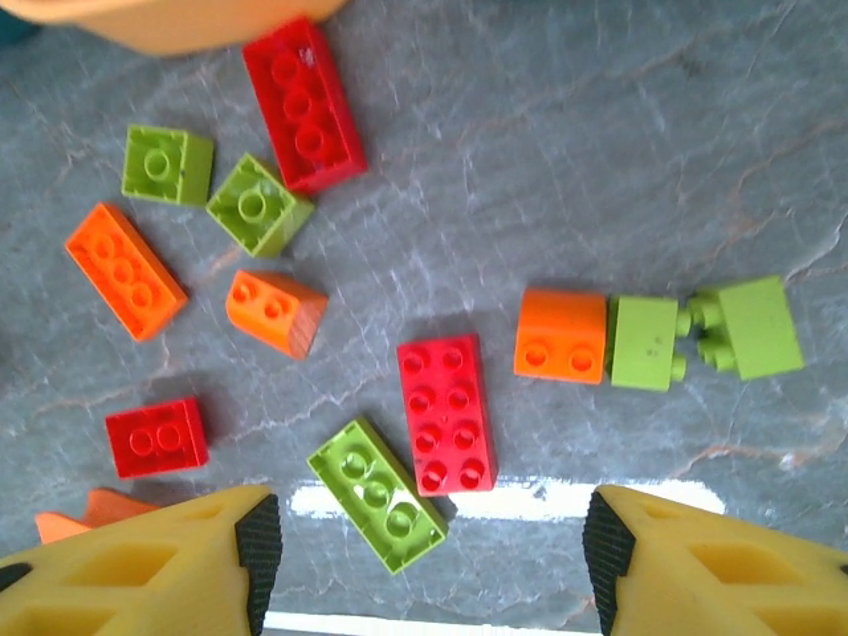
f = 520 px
After a left-right flip of the image, is the small orange brick at <561, 341> to the right or left of the green brick at <354, 464>?

left

In Hebrew reading order, which of the small orange brick at <561, 341> or the green brick at <354, 464> would be read last?

the green brick

